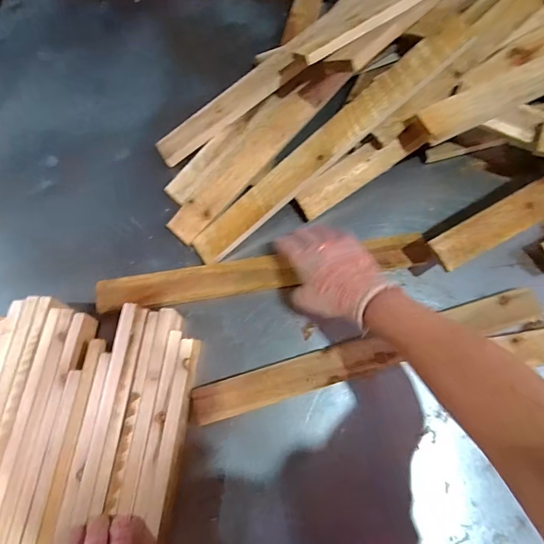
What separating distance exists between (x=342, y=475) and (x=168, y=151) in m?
0.561

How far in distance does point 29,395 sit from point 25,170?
388 mm

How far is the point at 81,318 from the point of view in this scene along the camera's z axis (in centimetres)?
51.3

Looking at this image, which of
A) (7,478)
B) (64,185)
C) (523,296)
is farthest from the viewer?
(64,185)

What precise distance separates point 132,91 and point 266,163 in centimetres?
32.7

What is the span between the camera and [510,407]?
0.301 m

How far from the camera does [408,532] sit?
0.485 metres

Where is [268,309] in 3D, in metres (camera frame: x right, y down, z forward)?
(-0.005, 0.055, 0.558)

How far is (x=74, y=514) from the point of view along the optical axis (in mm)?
436

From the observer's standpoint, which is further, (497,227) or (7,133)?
(7,133)

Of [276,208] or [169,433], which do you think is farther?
[276,208]

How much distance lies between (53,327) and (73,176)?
0.929 feet

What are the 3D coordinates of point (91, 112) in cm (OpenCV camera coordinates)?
(-33.1, -29.3, 69.4)

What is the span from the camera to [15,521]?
437mm

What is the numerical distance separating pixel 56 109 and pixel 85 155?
114 mm

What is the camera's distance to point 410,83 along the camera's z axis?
0.550 meters

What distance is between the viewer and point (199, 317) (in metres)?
0.553

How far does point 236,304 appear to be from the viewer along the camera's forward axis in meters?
0.559

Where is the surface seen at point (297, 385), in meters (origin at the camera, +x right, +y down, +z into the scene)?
(0.035, 0.154, 0.511)

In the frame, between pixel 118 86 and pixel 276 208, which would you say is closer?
pixel 276 208

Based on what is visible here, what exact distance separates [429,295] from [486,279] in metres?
0.091

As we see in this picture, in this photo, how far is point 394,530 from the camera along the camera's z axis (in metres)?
0.491

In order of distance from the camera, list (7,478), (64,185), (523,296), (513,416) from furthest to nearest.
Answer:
(64,185) > (523,296) > (7,478) > (513,416)
